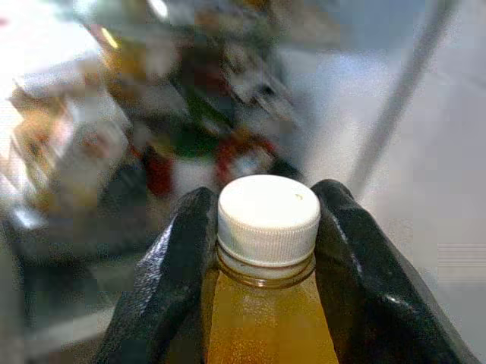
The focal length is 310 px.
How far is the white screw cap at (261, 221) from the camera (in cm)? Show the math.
Actual span ≈ 2.5 cm
Endpoints: (218, 221), (318, 221)
Span in the image = 318 - 218 = 100 px
Depth = focal length * actual span / span in the image = 310 * 2.5 / 100 = 7.8 cm
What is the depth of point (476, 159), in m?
0.33
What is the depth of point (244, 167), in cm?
54.0
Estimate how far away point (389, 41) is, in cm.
40.8
